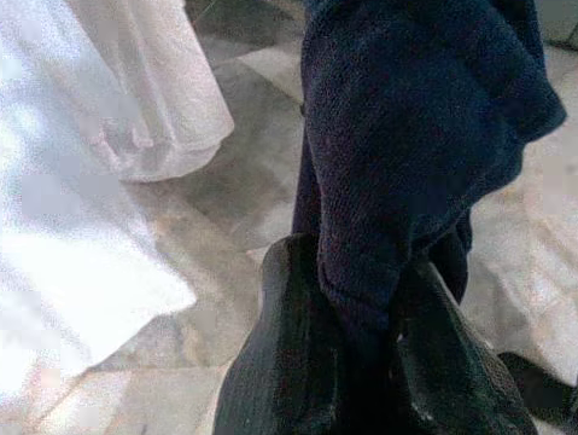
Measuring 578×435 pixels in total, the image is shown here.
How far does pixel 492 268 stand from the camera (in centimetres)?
79.1

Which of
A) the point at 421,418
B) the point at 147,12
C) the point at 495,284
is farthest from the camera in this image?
the point at 495,284

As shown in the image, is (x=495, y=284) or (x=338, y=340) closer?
(x=338, y=340)

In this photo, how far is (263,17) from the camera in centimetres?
107.6

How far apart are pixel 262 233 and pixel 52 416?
1.401 feet

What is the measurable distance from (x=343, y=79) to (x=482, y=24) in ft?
0.065

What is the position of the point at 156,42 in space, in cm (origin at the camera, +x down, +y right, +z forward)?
(-22.8, -17.3, 64.8)

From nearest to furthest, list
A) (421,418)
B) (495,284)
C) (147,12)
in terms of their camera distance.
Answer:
(421,418) < (147,12) < (495,284)

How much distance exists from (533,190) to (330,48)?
0.909 m

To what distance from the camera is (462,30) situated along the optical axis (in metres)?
0.063

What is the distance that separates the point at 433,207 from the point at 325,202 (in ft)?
0.049

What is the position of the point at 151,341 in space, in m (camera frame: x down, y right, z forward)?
(0.197, -0.217, 0.770)

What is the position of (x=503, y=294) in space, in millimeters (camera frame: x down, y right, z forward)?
(126, 353, 769)

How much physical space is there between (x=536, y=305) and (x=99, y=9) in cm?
76.4

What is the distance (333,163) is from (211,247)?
79.3 centimetres

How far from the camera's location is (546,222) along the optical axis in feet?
2.720

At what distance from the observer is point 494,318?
0.749 metres

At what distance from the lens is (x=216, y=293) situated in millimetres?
805

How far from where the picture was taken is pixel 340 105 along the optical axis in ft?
0.216

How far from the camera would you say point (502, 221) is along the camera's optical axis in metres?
0.834

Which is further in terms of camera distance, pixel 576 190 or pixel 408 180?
pixel 576 190

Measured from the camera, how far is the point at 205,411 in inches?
28.19
